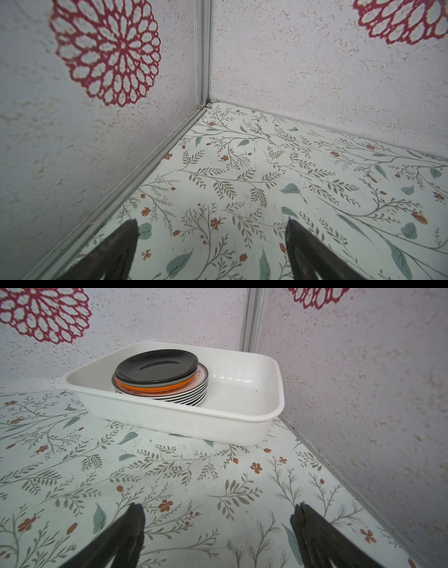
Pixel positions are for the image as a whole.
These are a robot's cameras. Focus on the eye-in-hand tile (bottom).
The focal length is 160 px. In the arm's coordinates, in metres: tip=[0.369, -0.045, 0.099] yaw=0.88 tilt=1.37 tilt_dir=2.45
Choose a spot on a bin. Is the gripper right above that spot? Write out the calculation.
Bin: at (194, 423)
Spot straight below the gripper: (219, 559)
Gap right in the image ≈ -0.038 m
Gap up in the image ≈ 0.135 m
Image right, in the arm's axes = (cos(yaw), sin(yaw)) = (cos(0.88), sin(0.88)) = (0.637, 0.771)
Image up, in the arm's axes = (-sin(yaw), cos(yaw)) = (-0.771, 0.637)
Move = gap right · image right + gap up · image up = -0.038 · (0.637, 0.771) + 0.135 · (-0.771, 0.637) = (-0.128, 0.057) m
Goal = tip + move = (0.369, -0.045) + (-0.128, 0.057) = (0.241, 0.012) m
Distance to move = √((-0.128)² + 0.057²) = 0.140 m
Lined up (within 0.02 m)? 0.140 ≥ 0.02, so no
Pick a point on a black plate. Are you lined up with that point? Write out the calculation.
Black plate: at (157, 366)
Spot straight below the gripper: (219, 559)
Gap right in the image ≈ -0.129 m
Gap up in the image ≈ 0.279 m
Image right, in the arm's axes = (cos(yaw), sin(yaw)) = (cos(0.88), sin(0.88)) = (0.637, 0.771)
Image up, in the arm's axes = (-sin(yaw), cos(yaw)) = (-0.771, 0.637)
Move = gap right · image right + gap up · image up = -0.129 · (0.637, 0.771) + 0.279 · (-0.771, 0.637) = (-0.297, 0.078) m
Goal = tip + move = (0.369, -0.045) + (-0.297, 0.078) = (0.072, 0.033) m
Distance to move = √((-0.297)² + 0.078²) = 0.307 m
Lined up (within 0.02 m)? 0.307 ≥ 0.02, so no
